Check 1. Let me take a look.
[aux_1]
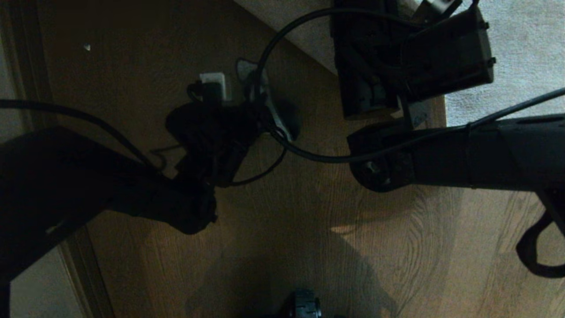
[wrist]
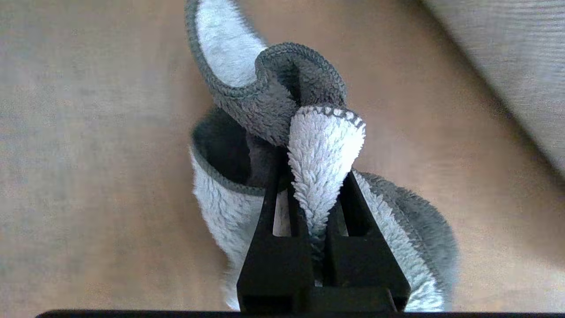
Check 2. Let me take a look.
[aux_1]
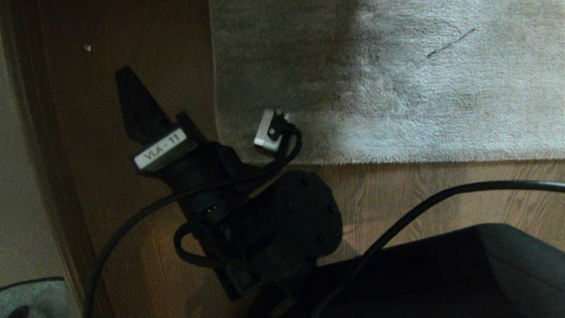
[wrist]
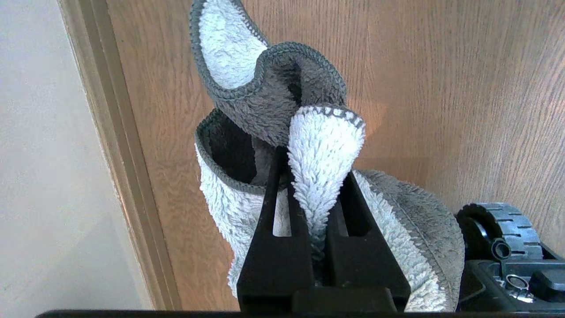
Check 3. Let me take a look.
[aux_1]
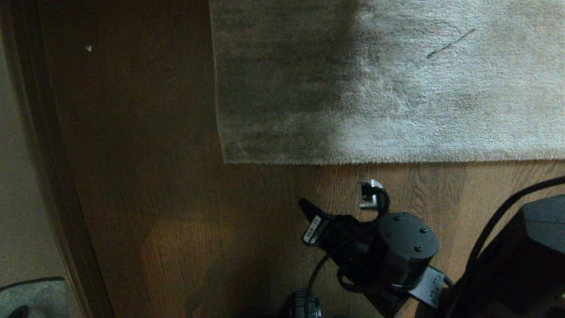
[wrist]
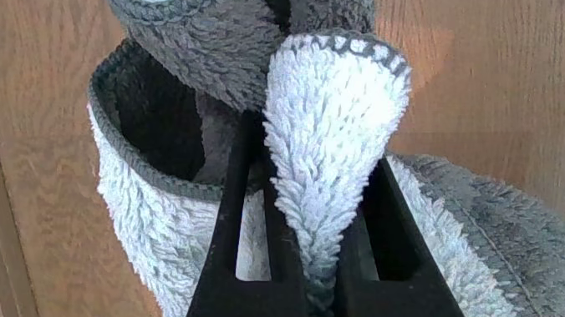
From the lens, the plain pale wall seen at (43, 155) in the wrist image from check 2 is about 331mm away.
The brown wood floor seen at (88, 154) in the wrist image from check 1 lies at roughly 148mm from the camera.
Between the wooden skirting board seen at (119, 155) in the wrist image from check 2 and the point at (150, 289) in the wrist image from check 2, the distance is 282mm.
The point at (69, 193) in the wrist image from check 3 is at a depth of 525mm.
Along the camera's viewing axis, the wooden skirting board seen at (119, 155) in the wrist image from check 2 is 448mm out.
